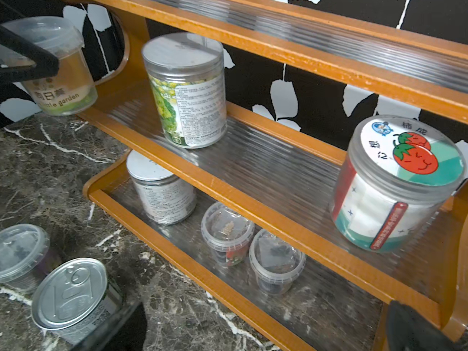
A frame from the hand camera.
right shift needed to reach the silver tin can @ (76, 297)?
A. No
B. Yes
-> A. No
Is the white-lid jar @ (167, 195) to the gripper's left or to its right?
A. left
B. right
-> A. left
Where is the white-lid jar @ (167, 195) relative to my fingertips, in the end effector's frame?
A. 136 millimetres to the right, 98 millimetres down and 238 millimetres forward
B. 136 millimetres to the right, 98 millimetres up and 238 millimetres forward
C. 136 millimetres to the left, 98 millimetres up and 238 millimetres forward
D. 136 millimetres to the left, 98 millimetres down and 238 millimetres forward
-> D. 136 millimetres to the left, 98 millimetres down and 238 millimetres forward
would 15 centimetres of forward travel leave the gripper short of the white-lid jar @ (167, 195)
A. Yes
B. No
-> A. Yes
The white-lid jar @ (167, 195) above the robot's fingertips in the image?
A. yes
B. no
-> A. yes
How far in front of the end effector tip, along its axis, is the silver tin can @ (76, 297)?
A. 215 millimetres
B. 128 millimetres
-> B. 128 millimetres
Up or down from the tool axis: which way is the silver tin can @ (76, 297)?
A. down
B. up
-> A. down
